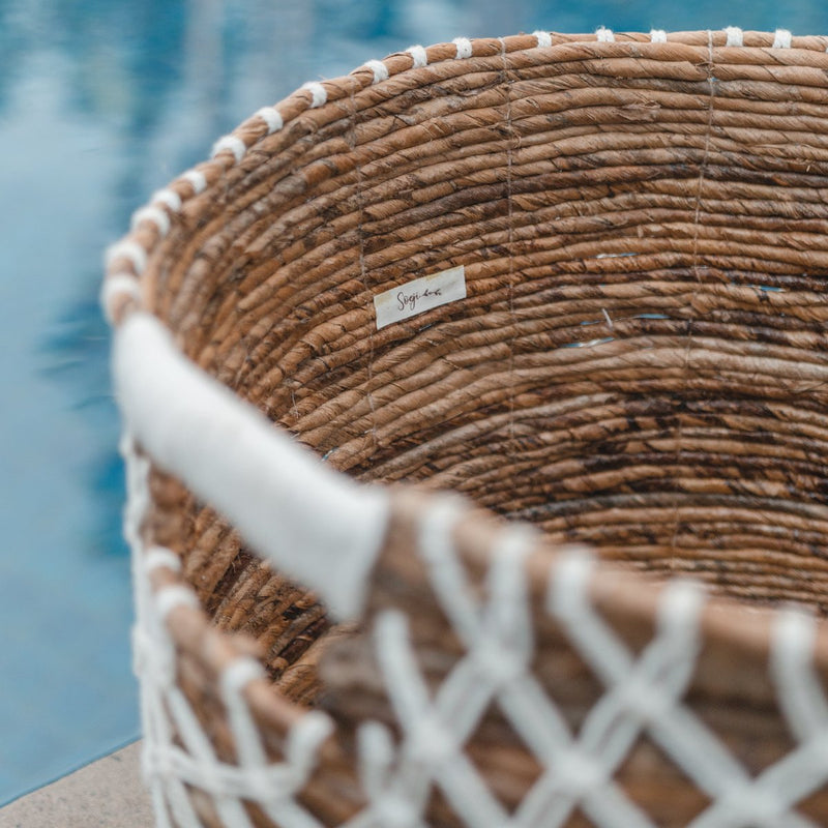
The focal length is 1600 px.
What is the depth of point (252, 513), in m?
0.487
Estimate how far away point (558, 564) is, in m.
0.467
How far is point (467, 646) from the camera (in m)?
0.481
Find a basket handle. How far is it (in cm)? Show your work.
Location: (249, 467)
Endpoints: (115, 345), (367, 577)
Size in pixels = sqrt((367 - 115)^2 + (577 - 345)^2) = 343 px
True size: about 10.5 cm
Depth = focal length * true size / size in pixels = 1600 * 10.5 / 343 = 49.0 cm
